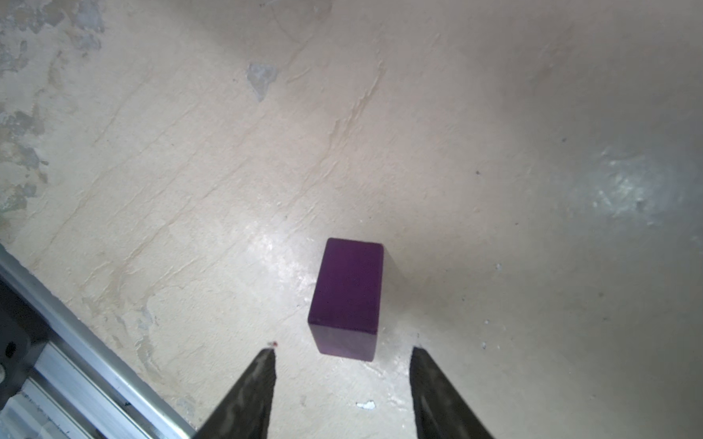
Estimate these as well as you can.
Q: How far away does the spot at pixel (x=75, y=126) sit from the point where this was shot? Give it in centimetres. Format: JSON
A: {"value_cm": 15.2}
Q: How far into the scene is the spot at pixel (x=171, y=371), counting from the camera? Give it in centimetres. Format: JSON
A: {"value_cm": 15.6}
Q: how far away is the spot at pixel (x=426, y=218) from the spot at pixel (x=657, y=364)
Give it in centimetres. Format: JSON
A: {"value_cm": 11.7}
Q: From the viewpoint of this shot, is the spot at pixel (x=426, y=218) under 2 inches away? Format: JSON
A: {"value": false}
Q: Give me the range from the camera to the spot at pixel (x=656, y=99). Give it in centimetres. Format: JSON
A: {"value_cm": 11.6}
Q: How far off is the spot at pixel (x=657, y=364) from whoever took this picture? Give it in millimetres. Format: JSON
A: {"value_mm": 125}
